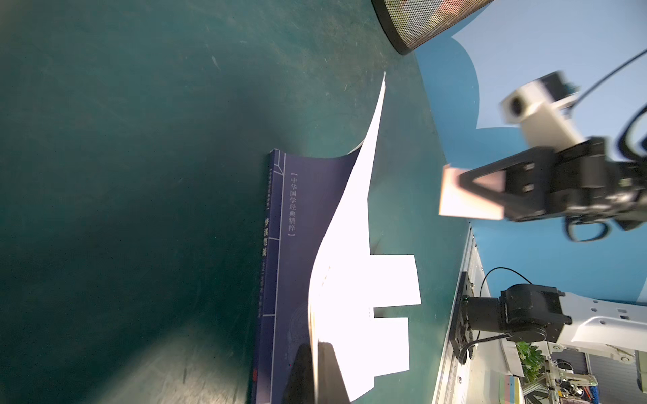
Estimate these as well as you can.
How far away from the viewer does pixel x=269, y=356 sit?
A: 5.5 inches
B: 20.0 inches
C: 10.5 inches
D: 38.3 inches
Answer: A
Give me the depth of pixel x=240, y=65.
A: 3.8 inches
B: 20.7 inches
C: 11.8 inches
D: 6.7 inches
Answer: D
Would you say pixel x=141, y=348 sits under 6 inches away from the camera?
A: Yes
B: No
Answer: A
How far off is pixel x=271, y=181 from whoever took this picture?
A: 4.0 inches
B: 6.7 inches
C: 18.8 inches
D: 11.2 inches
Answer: B
